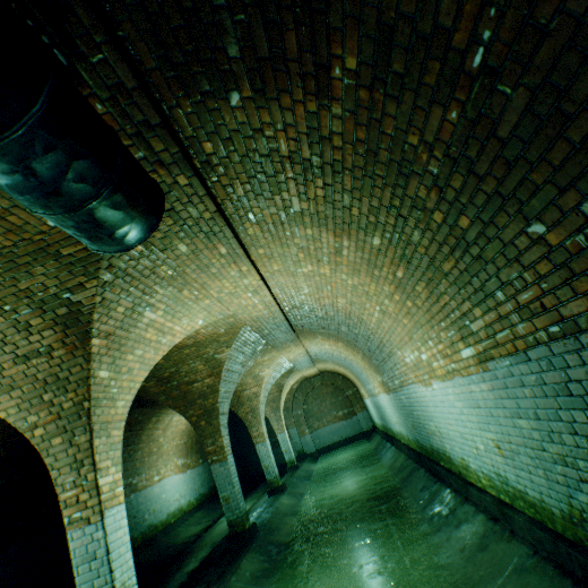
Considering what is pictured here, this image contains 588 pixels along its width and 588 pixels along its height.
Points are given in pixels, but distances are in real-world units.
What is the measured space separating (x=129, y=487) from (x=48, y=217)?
13973 millimetres

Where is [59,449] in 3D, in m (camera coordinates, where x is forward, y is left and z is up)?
(4.48, 2.91, -1.93)

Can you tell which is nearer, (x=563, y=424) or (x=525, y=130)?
(x=525, y=130)

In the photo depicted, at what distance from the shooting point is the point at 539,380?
2707mm

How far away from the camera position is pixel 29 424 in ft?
14.7

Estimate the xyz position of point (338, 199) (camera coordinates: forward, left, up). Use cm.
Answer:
(354, -44, 93)

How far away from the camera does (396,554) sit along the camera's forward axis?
6.02m

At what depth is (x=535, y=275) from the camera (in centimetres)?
223

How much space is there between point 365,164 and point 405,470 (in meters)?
9.45

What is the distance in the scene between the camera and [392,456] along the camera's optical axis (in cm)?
1244

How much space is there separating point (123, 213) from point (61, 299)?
2.47 m

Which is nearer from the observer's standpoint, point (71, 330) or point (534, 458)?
point (534, 458)

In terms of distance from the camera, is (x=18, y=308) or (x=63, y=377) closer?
(x=18, y=308)

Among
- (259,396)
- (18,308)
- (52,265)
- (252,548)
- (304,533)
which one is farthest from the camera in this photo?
(259,396)

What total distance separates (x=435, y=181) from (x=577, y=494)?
2683 millimetres

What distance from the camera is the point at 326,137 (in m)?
2.76

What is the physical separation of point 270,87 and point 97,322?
331cm

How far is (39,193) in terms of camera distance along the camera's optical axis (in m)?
1.72

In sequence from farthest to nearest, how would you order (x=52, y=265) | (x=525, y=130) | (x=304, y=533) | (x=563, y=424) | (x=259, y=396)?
(x=259, y=396), (x=304, y=533), (x=52, y=265), (x=563, y=424), (x=525, y=130)

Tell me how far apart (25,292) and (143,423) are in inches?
445

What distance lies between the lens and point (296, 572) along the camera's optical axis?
6.50 metres

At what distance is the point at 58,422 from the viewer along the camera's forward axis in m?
4.49

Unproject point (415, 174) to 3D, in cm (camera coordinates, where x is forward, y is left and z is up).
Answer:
(261, -88, 86)
